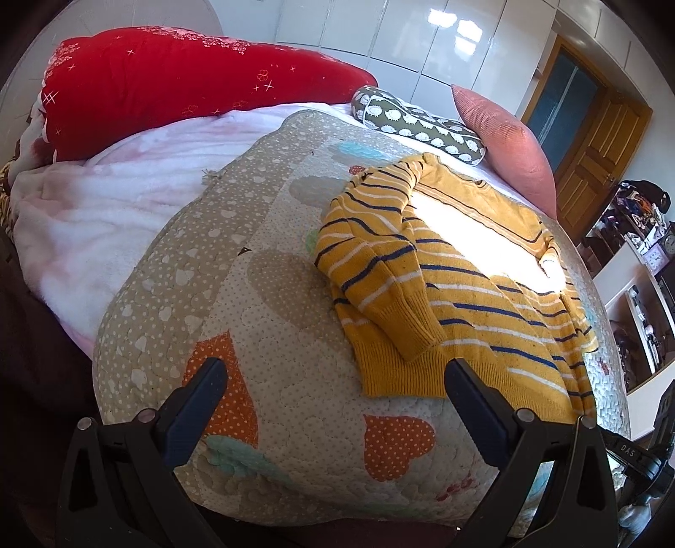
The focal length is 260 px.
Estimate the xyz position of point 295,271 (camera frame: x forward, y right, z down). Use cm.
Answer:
(23.4, -3.7, -1.1)

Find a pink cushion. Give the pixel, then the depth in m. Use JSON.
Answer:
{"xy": [511, 143], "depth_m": 0.470}

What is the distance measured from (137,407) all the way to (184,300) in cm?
9.4

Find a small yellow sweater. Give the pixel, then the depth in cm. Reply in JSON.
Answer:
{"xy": [477, 274], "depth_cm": 26.5}

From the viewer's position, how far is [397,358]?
0.607 ft

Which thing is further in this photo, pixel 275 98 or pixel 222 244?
pixel 275 98

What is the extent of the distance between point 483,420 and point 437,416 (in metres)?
0.125

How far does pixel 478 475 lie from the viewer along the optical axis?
150 millimetres

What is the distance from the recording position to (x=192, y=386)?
3.10 inches

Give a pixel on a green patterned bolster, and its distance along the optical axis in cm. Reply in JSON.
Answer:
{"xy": [422, 122], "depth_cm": 58.2}

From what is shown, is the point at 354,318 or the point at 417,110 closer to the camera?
the point at 354,318

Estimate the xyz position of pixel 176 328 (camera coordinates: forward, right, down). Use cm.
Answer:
(16.6, -11.9, 3.3)

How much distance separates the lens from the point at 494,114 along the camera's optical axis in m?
0.518

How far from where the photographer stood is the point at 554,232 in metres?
0.520

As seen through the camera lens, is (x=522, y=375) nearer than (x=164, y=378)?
No

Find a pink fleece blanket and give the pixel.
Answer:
(106, 211)

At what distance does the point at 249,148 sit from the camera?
364 mm

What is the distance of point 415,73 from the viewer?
4.834 ft

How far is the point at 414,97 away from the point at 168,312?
226.7 centimetres

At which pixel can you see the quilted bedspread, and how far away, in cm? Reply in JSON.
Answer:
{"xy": [274, 337], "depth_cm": 18.4}

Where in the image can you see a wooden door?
(595, 128)

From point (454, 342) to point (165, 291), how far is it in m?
0.250

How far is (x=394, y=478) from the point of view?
0.147m
